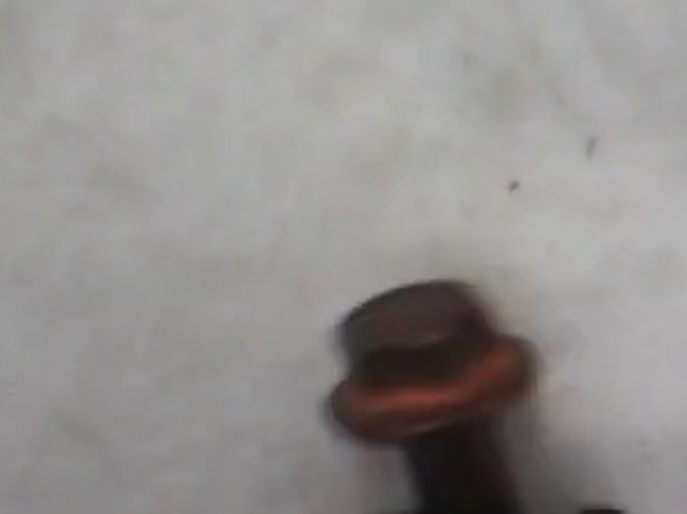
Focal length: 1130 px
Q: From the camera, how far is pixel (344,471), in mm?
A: The camera is 112 mm from pixel (344,471).
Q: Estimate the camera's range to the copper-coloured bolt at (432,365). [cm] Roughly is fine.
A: Around 10 cm.
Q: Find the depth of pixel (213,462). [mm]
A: About 112 mm from the camera.
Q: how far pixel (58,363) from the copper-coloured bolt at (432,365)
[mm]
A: I'd say 35 mm.
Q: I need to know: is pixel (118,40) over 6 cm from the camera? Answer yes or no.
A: yes
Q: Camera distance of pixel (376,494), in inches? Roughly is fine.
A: I'd estimate 4 in.
